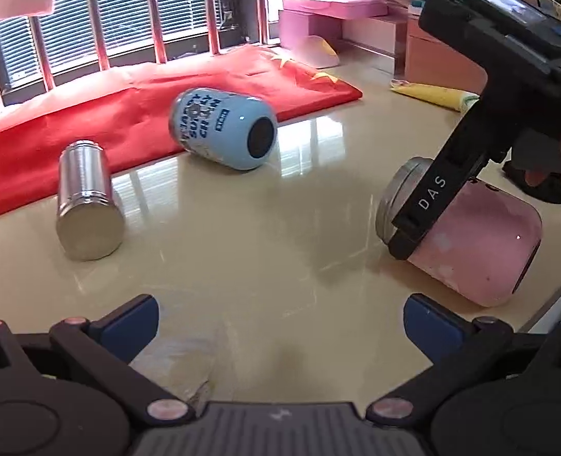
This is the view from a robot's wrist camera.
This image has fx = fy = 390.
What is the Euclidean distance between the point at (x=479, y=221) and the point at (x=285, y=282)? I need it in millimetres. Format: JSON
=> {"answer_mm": 156}
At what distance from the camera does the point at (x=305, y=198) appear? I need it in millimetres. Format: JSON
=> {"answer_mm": 393}
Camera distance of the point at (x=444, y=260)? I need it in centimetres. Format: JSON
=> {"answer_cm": 24.8}
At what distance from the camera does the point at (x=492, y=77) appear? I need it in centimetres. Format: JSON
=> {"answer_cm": 16.1}
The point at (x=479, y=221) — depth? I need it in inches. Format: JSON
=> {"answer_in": 9.3}
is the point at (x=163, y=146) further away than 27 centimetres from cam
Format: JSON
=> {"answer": true}
